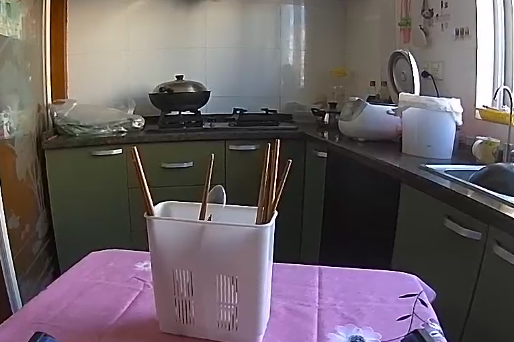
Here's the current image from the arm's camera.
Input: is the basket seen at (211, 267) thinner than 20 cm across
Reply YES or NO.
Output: YES
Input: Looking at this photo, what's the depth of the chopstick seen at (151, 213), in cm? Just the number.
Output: 46.1
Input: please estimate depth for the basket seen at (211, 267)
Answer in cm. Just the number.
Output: 45.7
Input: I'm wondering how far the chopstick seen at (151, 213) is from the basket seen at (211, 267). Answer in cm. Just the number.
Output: 9.0
